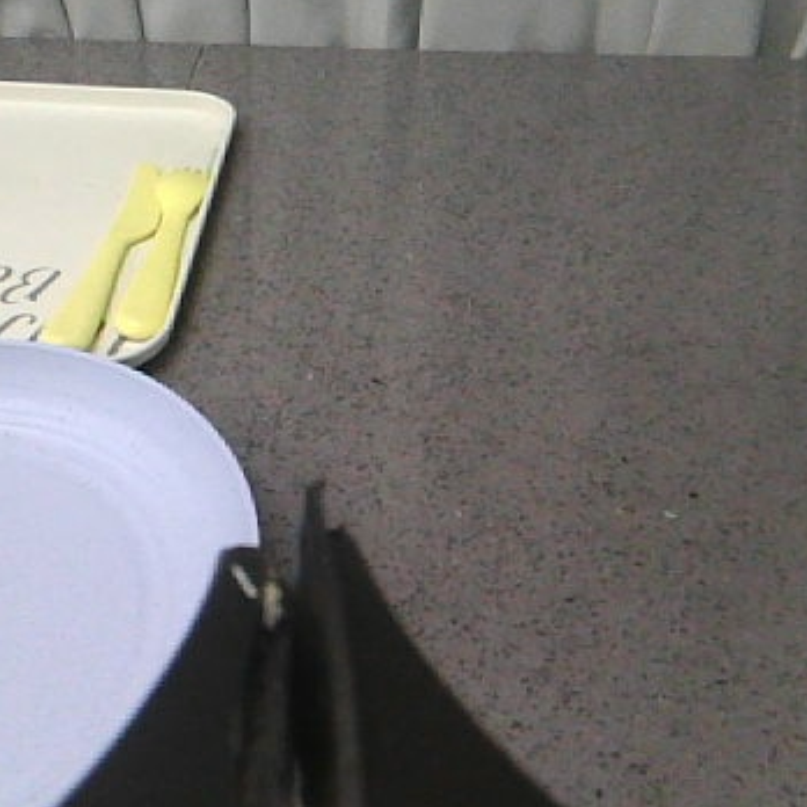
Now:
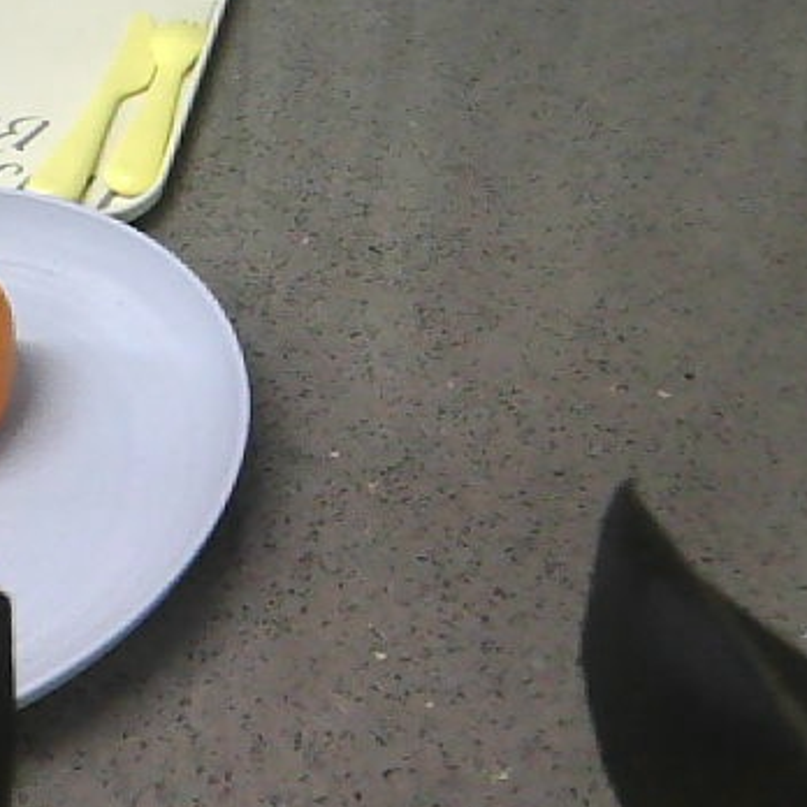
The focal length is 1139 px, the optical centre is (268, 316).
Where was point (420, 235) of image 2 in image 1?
[423, 365]
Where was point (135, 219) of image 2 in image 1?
[144, 363]
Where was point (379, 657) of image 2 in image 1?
hidden
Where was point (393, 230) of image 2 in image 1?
[395, 361]
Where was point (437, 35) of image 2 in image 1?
[429, 169]
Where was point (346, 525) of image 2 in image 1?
hidden
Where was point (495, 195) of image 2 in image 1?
[493, 323]
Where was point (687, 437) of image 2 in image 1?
[696, 557]
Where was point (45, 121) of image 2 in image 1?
[56, 271]
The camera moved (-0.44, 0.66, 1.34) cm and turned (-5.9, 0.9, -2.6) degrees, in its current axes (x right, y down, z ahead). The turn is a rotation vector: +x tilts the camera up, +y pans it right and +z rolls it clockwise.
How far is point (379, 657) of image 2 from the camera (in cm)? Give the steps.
Match in image 1: hidden, so can't triangulate
Depth by eye ≈ 31.4 cm
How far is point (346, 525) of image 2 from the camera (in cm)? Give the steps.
Match in image 1: hidden, so can't triangulate
Depth by eye ≈ 34.9 cm
